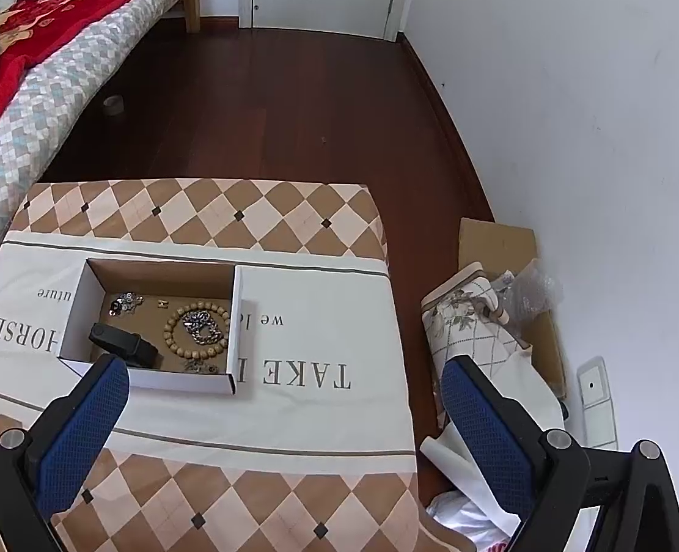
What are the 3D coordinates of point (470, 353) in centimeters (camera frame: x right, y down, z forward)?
(26.9, 15.7, 72.5)

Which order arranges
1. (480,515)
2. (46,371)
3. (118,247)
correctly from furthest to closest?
1. (480,515)
2. (118,247)
3. (46,371)

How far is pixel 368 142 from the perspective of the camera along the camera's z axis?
1366 millimetres

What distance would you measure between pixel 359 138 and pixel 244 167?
1.526 ft

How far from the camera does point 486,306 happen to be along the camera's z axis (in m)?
0.79

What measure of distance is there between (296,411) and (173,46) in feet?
6.67

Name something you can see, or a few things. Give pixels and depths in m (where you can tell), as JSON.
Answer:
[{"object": "white wall", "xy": [622, 78]}, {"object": "black band", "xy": [121, 342]}, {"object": "checkered cloth", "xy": [286, 445], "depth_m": 0.360}, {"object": "wooden bead bracelet", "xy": [194, 330]}, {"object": "open cardboard box", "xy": [231, 323]}]

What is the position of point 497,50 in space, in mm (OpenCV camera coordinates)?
(559, -728, 1018)

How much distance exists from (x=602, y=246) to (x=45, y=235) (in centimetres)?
102.8

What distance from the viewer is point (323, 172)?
4.051ft

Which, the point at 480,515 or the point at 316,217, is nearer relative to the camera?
the point at 316,217

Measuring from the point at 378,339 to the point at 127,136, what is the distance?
1265mm

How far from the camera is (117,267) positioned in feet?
1.20

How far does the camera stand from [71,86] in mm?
636

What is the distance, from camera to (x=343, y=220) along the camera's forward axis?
53.2 centimetres

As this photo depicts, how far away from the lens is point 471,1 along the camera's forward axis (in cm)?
111.1

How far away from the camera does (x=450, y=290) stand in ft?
2.73

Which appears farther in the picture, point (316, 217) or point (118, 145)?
point (118, 145)
